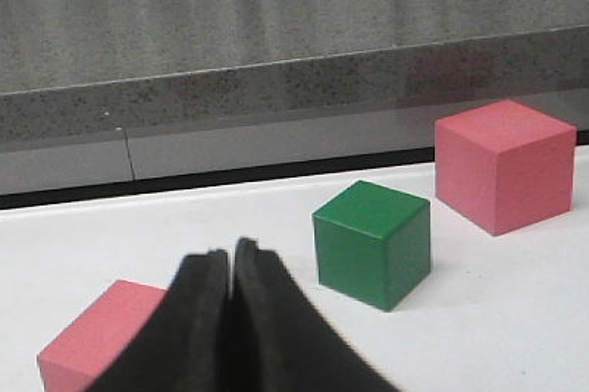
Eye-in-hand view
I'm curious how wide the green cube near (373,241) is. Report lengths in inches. 2.6 in
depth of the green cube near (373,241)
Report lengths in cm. Its depth is about 38.7 cm.
